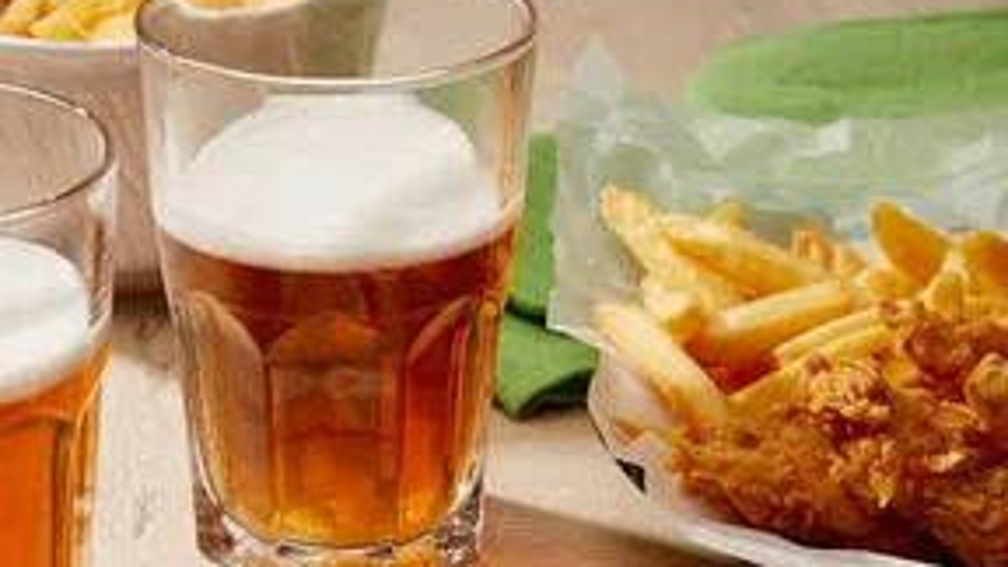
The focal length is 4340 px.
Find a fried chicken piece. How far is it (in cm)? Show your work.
Position in the image: (792, 488)
Endpoints: (680, 439), (939, 551)
Span in the image = √((939 - 680)² + (551 - 439)²) = 282 px
Real span ≈ 6.3 cm
Depth = focal length · real span / span in the image = 4340 · 6.3 / 282 = 97.0 cm
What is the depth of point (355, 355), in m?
0.99
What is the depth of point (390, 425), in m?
1.00
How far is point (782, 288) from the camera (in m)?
1.03
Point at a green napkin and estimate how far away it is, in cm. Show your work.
Position in the image: (526, 309)
Endpoints: (537, 134), (537, 411)
Span in the image = 411 - 134 = 277 px
Real span ≈ 7.0 cm
Depth = focal length · real span / span in the image = 4340 · 7.0 / 277 = 109.7 cm
